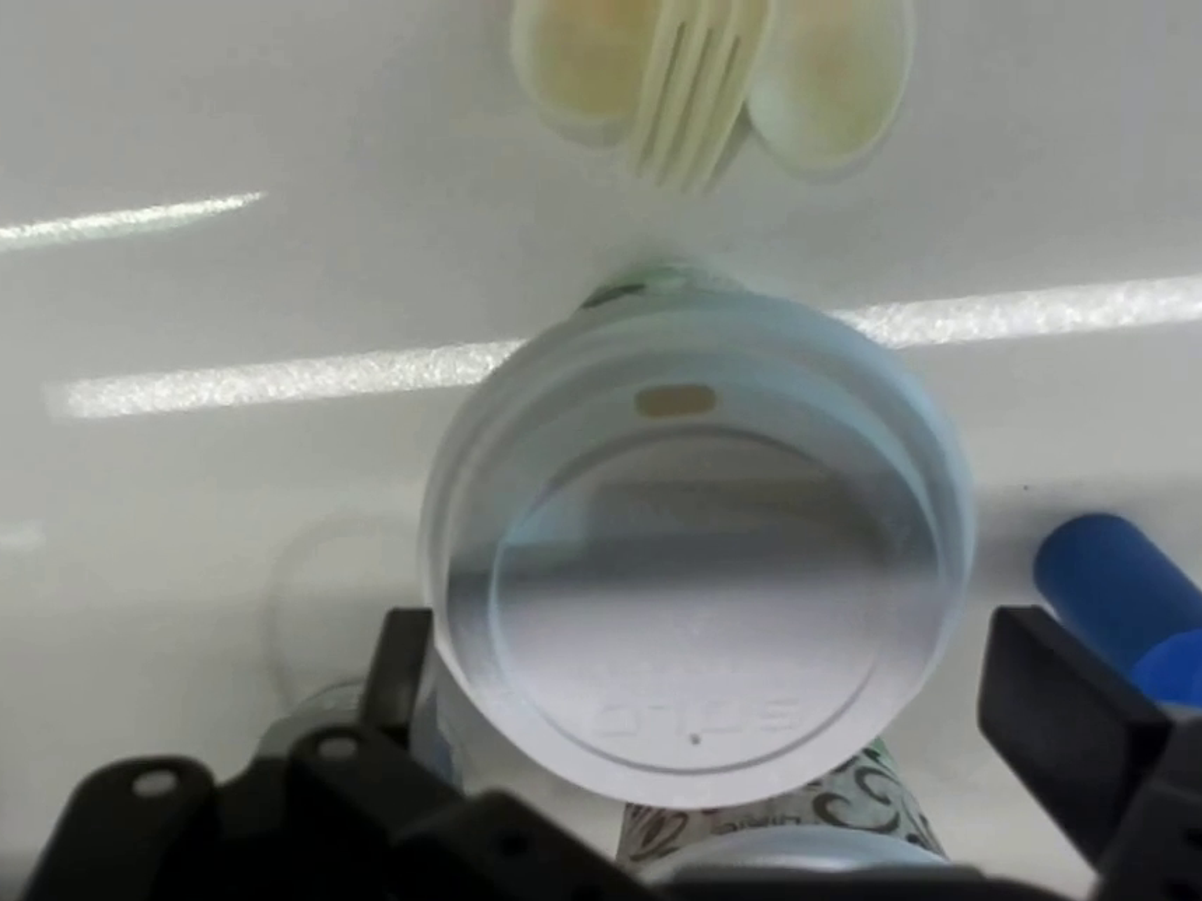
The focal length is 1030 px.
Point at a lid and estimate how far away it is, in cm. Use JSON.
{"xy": [698, 574], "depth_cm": 15.2}
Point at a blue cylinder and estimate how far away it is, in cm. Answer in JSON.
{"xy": [1146, 609], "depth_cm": 23.6}
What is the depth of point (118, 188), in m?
0.266
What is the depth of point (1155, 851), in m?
0.090
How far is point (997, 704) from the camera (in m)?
0.156
